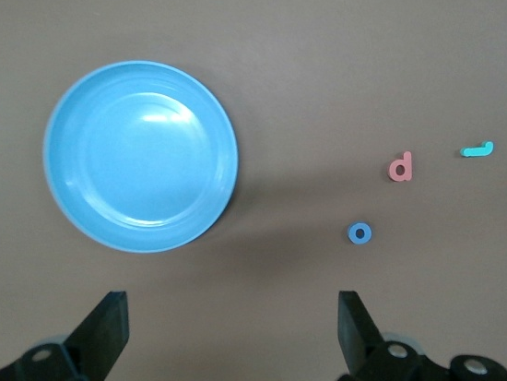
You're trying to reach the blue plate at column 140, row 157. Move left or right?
Left.

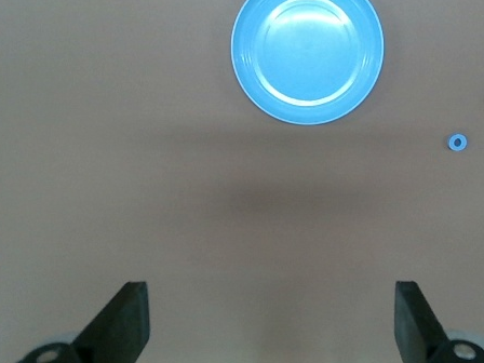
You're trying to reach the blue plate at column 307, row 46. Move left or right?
Right.

